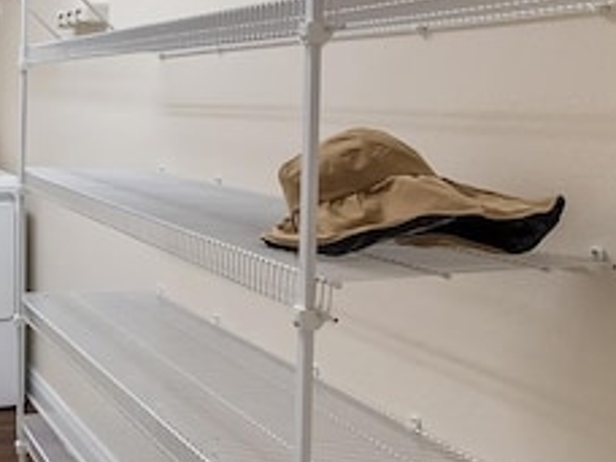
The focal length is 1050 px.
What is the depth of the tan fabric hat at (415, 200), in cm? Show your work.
Endpoints: (283, 195), (562, 196)
True size ≈ 34.1 cm
Size in the image = √((562 − 283)² + (196 − 195)²) = 279 px
Depth = focal length × true size ÷ size in the image = 1050 × 34.1 ÷ 279 = 128.3 cm
